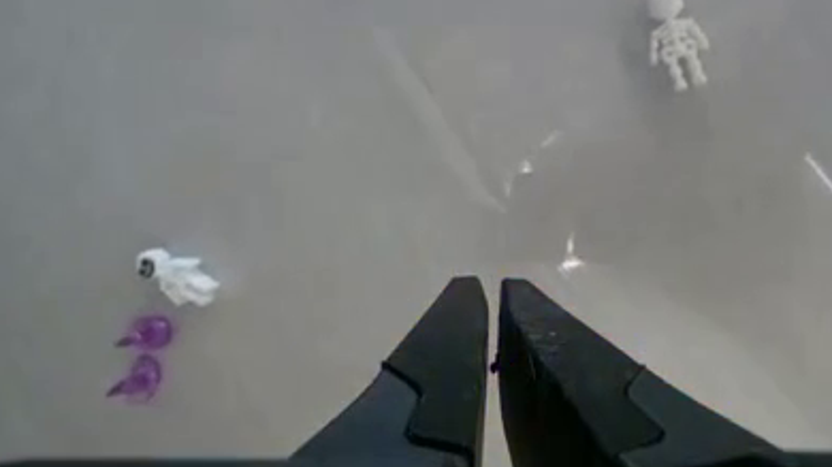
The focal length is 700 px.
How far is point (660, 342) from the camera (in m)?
0.235
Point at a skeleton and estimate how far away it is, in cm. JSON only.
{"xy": [677, 35], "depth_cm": 22.0}
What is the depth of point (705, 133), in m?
0.226
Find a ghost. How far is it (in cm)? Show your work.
Position in the image: (180, 274)
Endpoints: (147, 249), (211, 302)
Size in pixels = √((211 - 147)² + (302 - 249)²) = 83 px
Physical size ≈ 3.5 cm
Distance from the camera = focal length · physical size / size in pixels = 700 · 3.5 / 83 = 29.5 cm
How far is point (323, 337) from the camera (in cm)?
27.1
